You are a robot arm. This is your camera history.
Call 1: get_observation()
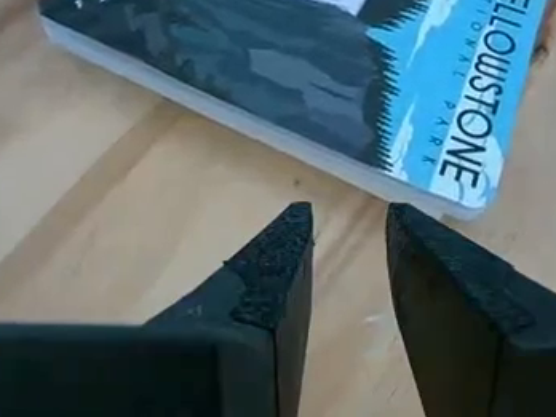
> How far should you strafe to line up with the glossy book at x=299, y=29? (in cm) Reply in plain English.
About 0.5 centimeters left.
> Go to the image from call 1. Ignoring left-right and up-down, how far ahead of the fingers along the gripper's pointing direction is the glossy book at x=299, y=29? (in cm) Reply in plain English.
14.8 centimeters.
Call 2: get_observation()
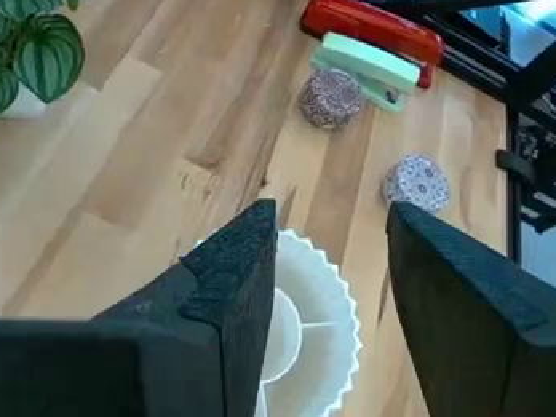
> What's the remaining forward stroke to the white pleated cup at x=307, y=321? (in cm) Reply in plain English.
Roughly 16.3 centimeters.
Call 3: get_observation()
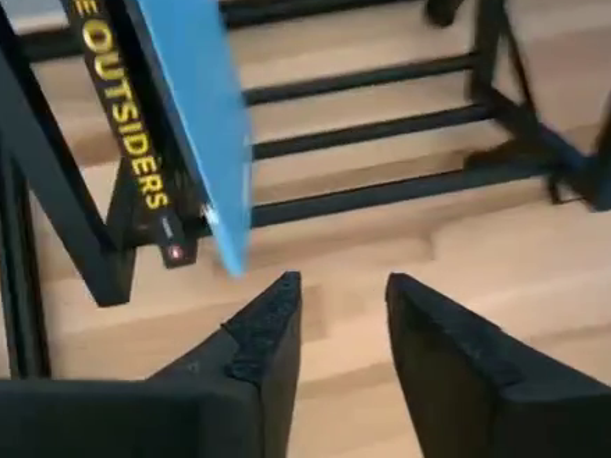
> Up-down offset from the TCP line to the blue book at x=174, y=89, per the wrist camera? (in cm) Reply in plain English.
4.0 centimeters up.
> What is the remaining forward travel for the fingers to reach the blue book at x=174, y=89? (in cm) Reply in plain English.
9.0 centimeters or so.
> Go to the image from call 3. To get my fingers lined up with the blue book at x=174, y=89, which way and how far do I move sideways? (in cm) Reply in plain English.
5.7 centimeters left or so.
